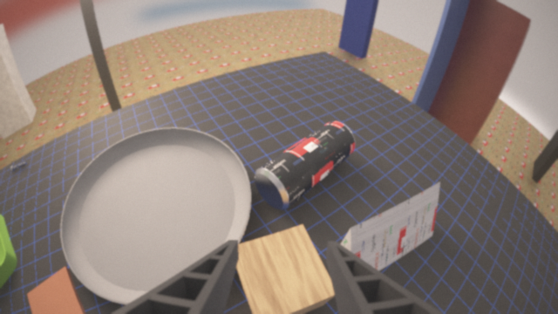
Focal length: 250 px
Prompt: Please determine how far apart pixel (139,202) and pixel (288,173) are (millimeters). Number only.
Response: 182

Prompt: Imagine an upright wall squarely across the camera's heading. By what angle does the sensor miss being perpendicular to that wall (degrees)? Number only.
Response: 45

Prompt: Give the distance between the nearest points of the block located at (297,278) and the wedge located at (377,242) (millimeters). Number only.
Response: 32

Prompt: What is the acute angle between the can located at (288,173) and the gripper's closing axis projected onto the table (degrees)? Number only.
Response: 46

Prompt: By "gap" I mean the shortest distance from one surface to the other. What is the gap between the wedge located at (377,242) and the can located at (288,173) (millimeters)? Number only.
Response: 66

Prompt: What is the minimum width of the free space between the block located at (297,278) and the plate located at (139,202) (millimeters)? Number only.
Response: 5

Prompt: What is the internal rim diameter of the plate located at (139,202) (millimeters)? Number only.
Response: 241

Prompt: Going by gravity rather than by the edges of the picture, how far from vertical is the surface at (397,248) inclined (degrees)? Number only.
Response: 31

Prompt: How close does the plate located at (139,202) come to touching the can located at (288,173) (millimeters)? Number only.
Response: 6

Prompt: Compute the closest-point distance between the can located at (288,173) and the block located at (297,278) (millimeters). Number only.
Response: 38

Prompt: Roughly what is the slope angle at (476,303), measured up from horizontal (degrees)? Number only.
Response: 0

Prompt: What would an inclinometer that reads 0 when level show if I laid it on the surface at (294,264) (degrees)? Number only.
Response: 0

